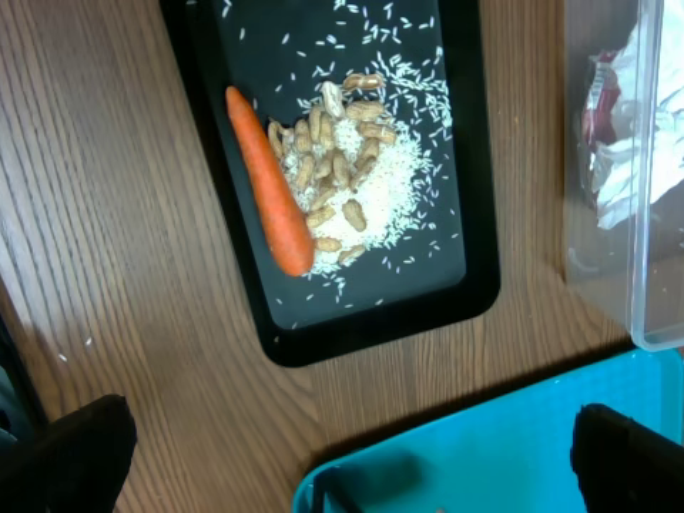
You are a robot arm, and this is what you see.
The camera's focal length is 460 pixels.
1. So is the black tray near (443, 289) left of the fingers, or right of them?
Right, that's it.
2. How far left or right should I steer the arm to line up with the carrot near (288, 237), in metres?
For the carrot near (288, 237): 0.047 m to the left.
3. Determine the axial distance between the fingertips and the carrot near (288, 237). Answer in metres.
0.227 m or so.
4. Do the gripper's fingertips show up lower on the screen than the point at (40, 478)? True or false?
False.
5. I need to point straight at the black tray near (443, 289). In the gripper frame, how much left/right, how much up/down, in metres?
The alignment correction needed for the black tray near (443, 289) in the tool frame is 0.075 m to the right and 0.125 m down.
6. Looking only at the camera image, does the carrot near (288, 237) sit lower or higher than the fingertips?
The carrot near (288, 237) is higher in the camera image.
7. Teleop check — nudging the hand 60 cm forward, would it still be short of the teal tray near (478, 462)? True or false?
false
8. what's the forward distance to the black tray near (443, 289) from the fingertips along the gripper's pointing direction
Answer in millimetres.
The black tray near (443, 289): 271 mm.
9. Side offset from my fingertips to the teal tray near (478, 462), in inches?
Maybe 4.9 in to the right.
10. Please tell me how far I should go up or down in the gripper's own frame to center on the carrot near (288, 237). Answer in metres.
The gripper's vertical error to the carrot near (288, 237), expressed in its own frame, is 0.057 m down.
